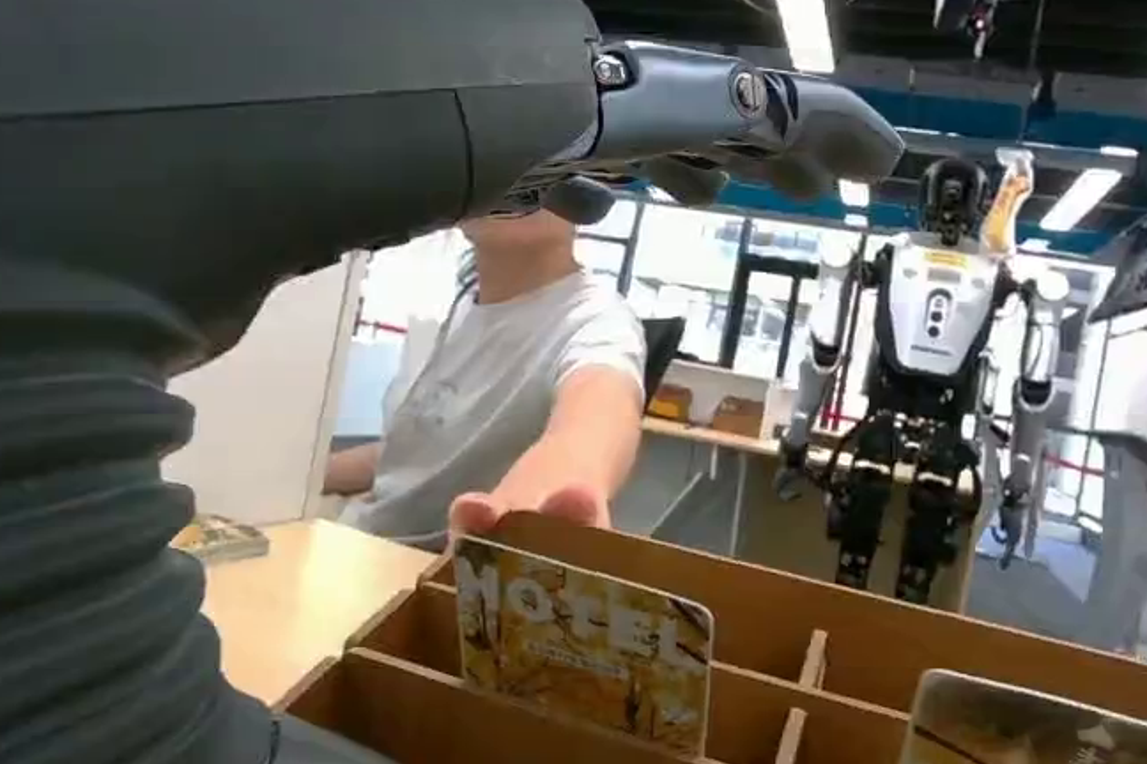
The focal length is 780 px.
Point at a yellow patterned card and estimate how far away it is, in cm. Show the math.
Pixel: (588, 644)
Edges: (458, 604), (709, 684)
Span in pixels = √((709 - 458)² + (684 - 604)²) = 263 px
Physical span ≈ 4.7 cm
Distance from the camera = focal length · physical span / span in pixels = 780 · 4.7 / 263 = 13.9 cm
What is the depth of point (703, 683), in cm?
13.0
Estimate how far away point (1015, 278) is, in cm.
194.2
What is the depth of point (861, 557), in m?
2.069
